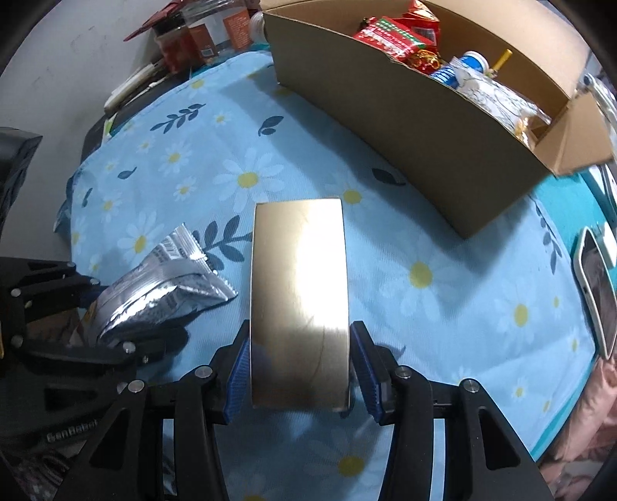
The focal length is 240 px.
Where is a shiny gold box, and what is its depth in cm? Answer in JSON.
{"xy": [299, 293], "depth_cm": 9.2}
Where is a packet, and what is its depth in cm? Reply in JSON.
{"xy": [162, 297], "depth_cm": 10.2}
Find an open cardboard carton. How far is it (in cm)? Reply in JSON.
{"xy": [405, 116], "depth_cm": 10.2}
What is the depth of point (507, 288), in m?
0.120
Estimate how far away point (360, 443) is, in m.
0.107
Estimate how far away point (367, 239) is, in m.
0.141
